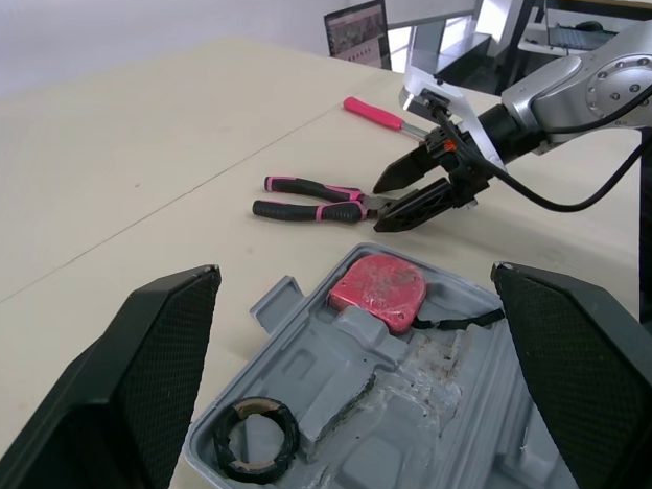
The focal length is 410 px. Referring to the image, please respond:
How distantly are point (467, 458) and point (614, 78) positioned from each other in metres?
0.261

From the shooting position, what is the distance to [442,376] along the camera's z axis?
0.824ft

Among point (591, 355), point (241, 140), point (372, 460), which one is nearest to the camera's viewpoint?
point (591, 355)

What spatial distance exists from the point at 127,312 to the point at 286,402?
0.179m

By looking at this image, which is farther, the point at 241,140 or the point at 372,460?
the point at 241,140

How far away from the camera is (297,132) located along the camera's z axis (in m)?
0.532

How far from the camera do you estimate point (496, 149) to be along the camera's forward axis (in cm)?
33.1

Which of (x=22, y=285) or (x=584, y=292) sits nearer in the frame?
(x=584, y=292)

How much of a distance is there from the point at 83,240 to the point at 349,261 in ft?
0.754

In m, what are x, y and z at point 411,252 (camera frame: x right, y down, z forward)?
(0.072, 0.007, 0.353)

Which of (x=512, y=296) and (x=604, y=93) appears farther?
(x=604, y=93)

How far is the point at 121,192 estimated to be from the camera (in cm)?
40.9

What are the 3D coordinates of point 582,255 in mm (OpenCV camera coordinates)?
(227, 10, 361)

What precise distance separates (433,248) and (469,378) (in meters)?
0.136

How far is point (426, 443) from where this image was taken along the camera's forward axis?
21.9 centimetres

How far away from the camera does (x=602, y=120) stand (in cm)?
29.0

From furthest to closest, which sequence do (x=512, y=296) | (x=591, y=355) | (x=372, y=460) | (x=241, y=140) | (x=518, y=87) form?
(x=241, y=140), (x=518, y=87), (x=372, y=460), (x=512, y=296), (x=591, y=355)

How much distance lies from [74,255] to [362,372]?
25.5 cm

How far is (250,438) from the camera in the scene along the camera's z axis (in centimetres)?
21.3

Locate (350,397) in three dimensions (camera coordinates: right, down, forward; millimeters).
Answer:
(13, 86, 231)

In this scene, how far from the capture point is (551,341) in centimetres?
7.8

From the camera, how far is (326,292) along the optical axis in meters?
0.288

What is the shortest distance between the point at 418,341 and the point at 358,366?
0.157 ft
